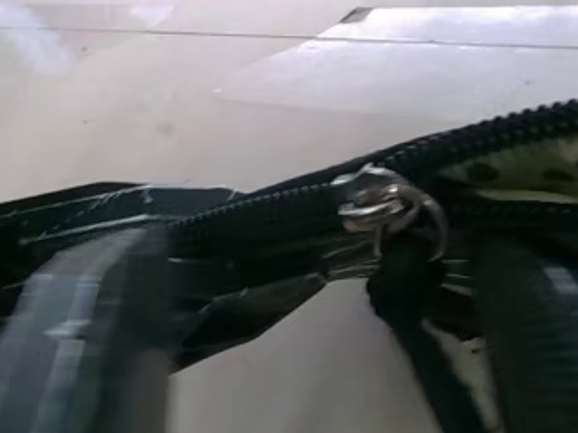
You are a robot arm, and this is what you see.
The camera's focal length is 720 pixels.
the point at x=226, y=51–the point at x=197, y=311 distance (centimeters): 20.8
depth of the point at x=526, y=119 (centimeters): 9.3
range to the point at x=544, y=170 (centimeters): 9.3
measured depth of the point at x=93, y=340 (centimeters): 6.6
the point at x=167, y=8 vs the point at x=428, y=217 closest: point at x=428, y=217
3D dist the point at x=544, y=170 to the point at x=93, y=340 (centimeters): 6.1
